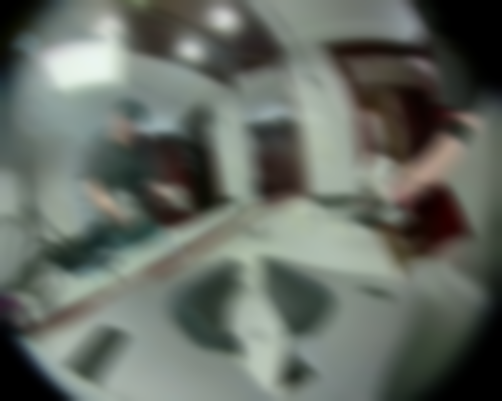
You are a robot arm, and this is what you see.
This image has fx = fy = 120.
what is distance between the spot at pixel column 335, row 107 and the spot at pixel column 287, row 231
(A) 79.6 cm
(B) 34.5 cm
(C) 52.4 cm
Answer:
(A)
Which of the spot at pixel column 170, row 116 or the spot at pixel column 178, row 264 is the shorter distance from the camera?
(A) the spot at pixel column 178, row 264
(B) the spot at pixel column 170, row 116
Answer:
(A)
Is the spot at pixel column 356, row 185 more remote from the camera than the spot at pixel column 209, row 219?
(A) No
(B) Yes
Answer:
(A)
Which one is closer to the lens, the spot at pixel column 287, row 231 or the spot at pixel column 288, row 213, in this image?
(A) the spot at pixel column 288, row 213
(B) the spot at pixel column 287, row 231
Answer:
(B)
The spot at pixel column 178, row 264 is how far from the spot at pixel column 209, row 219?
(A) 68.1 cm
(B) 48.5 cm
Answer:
(A)
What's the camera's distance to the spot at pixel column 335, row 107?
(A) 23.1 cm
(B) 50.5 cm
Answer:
(B)
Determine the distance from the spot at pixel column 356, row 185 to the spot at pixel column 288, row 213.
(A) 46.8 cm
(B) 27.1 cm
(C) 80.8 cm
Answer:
(A)
